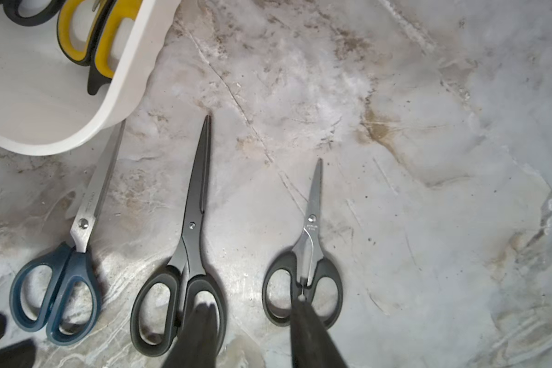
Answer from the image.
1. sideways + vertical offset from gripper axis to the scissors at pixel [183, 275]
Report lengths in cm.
Left 5.6 cm and down 10.1 cm.
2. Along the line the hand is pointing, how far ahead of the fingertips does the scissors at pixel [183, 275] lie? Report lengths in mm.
105 mm.
